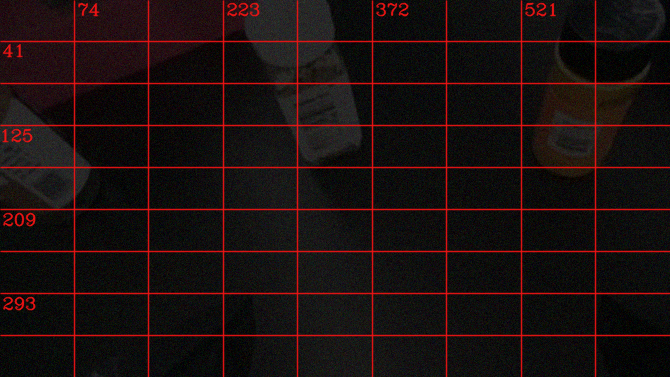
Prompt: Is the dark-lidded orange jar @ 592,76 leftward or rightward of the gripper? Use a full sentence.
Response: Horizontally, the dark-lidded orange jar @ 592,76 is offset from the gripper to the right.

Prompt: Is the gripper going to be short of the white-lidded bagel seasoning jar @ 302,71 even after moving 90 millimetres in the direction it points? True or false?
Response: true

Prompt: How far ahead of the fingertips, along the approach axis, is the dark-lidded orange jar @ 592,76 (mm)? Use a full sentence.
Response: Along where the gripper points, the separation between its tips and the dark-lidded orange jar @ 592,76 is 160 millimetres.

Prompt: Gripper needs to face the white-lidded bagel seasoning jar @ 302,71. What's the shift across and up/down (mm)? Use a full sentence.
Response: The sideways and vertical offset from the gripper's axis to the white-lidded bagel seasoning jar @ 302,71 is 57 millimetres left and 41 millimetres up.

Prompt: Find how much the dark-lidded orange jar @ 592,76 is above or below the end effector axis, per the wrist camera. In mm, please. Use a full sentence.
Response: The TCP, moving up or down in the tool frame to center on the dark-lidded orange jar @ 592,76, needs to go 41 millimetres up.

